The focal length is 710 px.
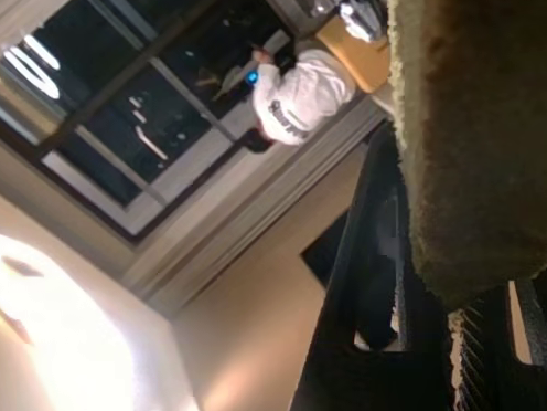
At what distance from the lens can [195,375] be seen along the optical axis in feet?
15.620

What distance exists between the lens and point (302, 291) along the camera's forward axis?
455.2 cm

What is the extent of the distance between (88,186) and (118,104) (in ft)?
2.040

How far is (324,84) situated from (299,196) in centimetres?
113.5

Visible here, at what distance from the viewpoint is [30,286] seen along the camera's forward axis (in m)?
3.022

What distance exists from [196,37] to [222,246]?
1.473 metres

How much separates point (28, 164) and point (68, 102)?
496 mm

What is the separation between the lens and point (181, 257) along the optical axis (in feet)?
17.015

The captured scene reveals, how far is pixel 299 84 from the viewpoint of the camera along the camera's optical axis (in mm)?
4233

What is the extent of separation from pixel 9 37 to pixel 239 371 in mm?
2434

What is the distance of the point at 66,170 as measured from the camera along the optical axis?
499.5 centimetres

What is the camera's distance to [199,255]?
5195 millimetres

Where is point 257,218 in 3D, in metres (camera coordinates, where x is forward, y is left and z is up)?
(5.150, 0.097, -0.084)

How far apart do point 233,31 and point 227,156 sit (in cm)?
88.3

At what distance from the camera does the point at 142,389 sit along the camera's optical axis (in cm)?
449.9

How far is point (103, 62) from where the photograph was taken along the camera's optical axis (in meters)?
4.702

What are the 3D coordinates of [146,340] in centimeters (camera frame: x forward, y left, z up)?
(497.7, 83.2, -90.0)

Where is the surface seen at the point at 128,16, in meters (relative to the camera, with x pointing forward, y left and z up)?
(4.603, 0.897, 1.199)
